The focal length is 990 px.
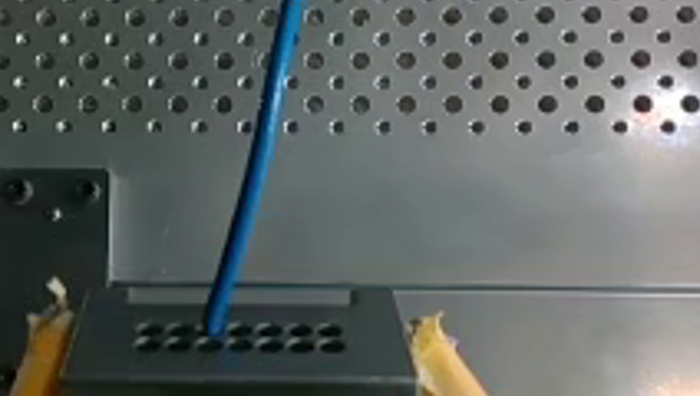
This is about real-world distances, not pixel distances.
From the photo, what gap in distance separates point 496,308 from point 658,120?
0.108m

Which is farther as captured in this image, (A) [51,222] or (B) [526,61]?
(B) [526,61]

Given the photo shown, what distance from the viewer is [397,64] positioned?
44.5cm

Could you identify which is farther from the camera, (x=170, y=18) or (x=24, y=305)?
(x=170, y=18)

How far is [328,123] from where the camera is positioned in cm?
43.7

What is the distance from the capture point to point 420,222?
0.433 m

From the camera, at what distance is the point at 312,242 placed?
0.428 meters

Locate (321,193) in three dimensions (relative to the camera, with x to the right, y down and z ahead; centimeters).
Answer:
(-1.2, -0.2, 43.2)

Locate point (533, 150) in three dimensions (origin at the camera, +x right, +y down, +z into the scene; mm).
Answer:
(78, -21, 442)

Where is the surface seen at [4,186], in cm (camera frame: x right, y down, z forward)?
(-14.9, -0.5, 41.7)

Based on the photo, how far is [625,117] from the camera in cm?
44.7

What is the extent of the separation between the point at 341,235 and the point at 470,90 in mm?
85

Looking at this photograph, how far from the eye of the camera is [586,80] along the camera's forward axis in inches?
17.65

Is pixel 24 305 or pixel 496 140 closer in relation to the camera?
pixel 24 305

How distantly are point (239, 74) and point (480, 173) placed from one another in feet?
0.371

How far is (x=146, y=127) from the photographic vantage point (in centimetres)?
43.0

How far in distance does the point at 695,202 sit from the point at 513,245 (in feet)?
0.257

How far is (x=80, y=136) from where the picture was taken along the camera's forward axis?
42.6cm

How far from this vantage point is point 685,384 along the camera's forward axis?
43.1 centimetres

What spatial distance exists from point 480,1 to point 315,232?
0.413 ft

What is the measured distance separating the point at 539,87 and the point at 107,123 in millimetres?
189
